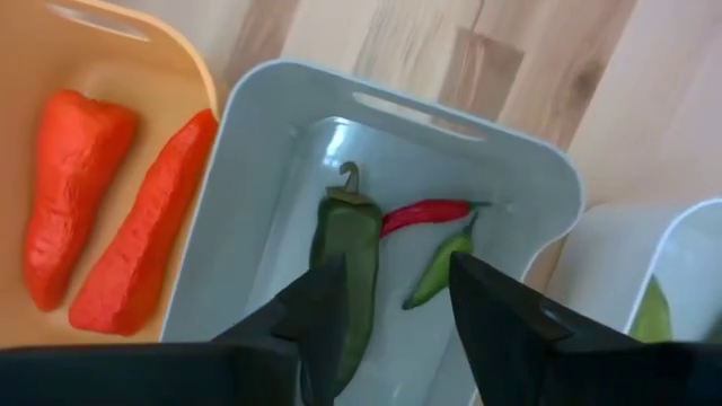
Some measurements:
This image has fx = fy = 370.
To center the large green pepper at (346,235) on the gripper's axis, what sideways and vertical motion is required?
20 millimeters left, 24 millimeters down

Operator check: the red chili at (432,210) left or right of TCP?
Right

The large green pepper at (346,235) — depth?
191 millimeters

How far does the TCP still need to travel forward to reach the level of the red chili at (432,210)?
98 millimeters

